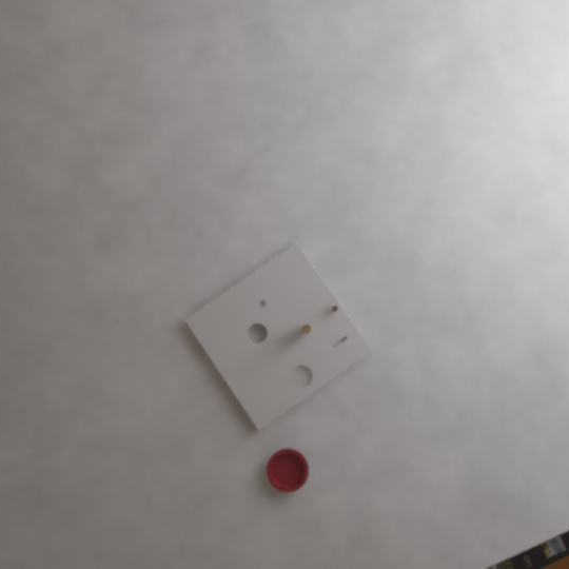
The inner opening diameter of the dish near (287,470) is 0.04 meters.
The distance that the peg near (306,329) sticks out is 0.03 meters.
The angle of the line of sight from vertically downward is 6°.
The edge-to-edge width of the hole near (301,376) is 0.03 meters.
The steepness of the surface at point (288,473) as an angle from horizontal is 0°.
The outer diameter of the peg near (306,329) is 0.01 meters.
